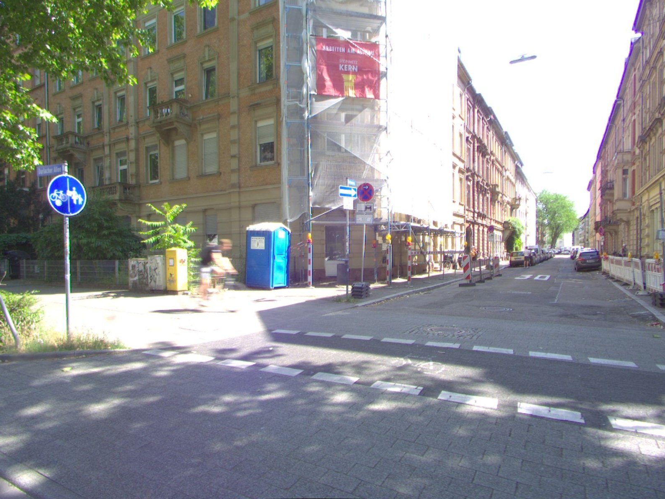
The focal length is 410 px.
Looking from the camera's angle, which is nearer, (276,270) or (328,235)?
(276,270)

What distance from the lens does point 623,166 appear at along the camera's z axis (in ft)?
111

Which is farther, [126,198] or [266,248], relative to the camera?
[126,198]

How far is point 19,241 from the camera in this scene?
69.2ft

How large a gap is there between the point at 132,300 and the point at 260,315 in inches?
181

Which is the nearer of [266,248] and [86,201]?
[86,201]

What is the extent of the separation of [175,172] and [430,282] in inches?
566

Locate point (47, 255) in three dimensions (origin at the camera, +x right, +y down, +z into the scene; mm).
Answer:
(-12568, 273, 17459)

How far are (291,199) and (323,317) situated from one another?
928 cm

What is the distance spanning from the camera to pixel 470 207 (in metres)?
37.6

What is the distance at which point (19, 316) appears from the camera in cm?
646

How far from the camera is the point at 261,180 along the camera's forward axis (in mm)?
18592

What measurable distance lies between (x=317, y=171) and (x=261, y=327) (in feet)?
30.3

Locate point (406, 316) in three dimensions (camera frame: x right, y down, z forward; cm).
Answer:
(164, 145, 919)

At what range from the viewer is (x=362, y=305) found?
1142 cm

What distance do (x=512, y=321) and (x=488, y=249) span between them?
4002 centimetres

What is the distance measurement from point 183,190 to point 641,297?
65.1ft

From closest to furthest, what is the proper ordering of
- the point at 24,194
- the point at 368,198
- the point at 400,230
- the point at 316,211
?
the point at 368,198
the point at 316,211
the point at 400,230
the point at 24,194

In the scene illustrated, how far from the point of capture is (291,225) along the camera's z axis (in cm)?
1765

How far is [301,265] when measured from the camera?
680 inches

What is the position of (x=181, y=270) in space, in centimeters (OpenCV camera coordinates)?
(-456, 61, 1212)

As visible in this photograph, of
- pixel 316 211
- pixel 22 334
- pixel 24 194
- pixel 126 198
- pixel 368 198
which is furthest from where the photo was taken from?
pixel 24 194

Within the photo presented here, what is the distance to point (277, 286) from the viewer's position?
14210mm
